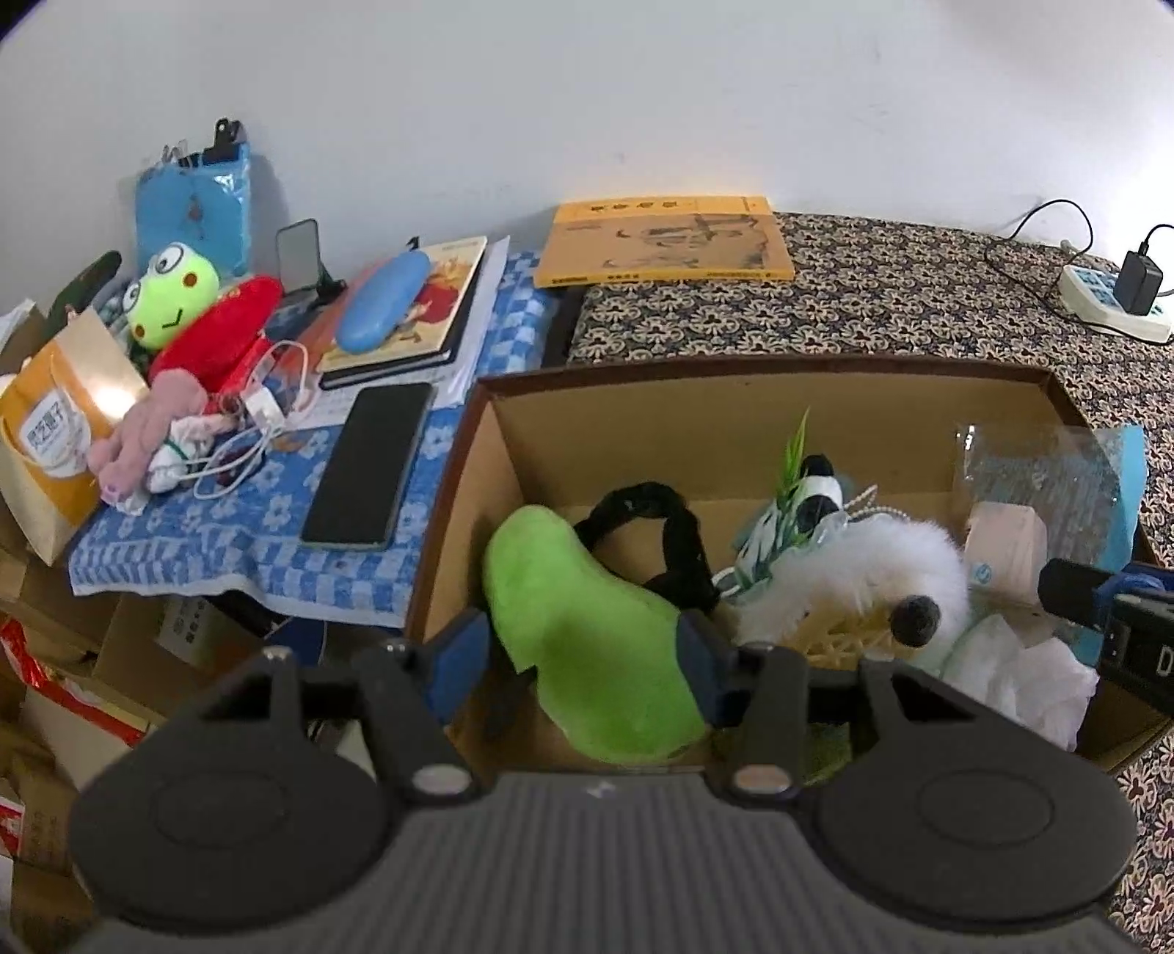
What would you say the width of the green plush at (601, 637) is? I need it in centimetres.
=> About 5.9 centimetres.
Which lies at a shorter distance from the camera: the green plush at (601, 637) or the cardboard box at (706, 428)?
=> The green plush.
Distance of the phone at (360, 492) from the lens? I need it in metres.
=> About 0.380 metres.
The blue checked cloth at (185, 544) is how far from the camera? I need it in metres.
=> About 0.382 metres.
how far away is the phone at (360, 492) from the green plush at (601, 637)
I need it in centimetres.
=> About 25.3 centimetres.
